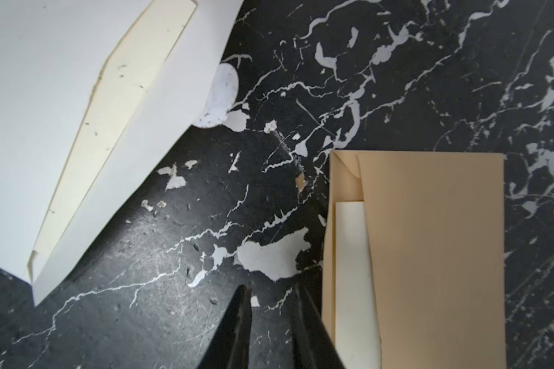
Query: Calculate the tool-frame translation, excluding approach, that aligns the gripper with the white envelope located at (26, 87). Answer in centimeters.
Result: 11.7 centimeters to the left; 6.4 centimeters up.
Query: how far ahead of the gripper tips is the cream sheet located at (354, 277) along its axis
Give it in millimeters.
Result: About 30 millimeters.
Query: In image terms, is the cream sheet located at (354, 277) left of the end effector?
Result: No.
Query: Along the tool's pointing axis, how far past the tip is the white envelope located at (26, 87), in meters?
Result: About 0.054 meters.
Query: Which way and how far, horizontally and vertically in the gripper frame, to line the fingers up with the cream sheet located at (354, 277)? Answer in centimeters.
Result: 4.4 centimeters to the right; 2.6 centimeters down.
